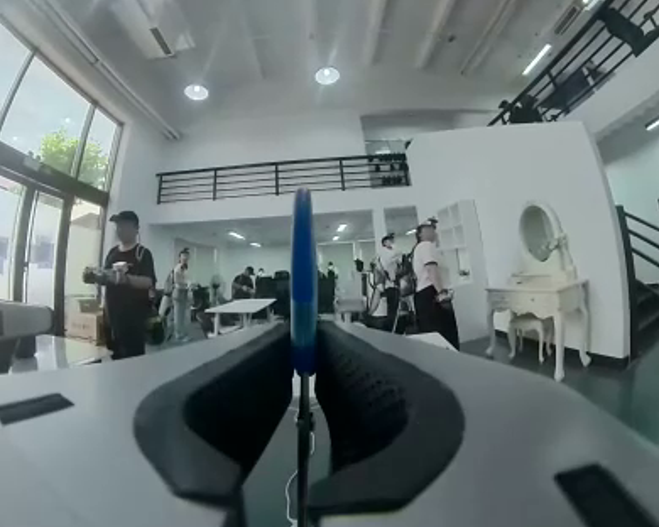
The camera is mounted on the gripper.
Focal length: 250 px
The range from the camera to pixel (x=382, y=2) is 3.37 m.
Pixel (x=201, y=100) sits 5.23 m from the camera.
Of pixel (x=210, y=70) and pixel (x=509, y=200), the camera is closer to pixel (x=509, y=200).
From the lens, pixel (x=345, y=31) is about 4.14 m away.
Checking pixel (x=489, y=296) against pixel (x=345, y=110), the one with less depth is pixel (x=489, y=296).
